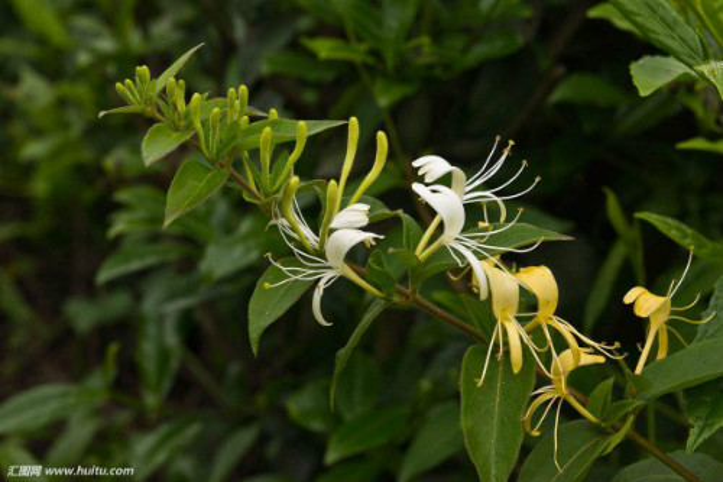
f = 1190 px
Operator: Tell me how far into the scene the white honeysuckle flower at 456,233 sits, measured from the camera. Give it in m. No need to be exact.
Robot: 0.32 m.
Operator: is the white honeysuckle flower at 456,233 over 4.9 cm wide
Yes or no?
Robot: No.
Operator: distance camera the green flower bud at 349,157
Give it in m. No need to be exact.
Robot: 0.33 m.
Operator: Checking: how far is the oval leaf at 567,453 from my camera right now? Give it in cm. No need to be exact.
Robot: 33 cm.
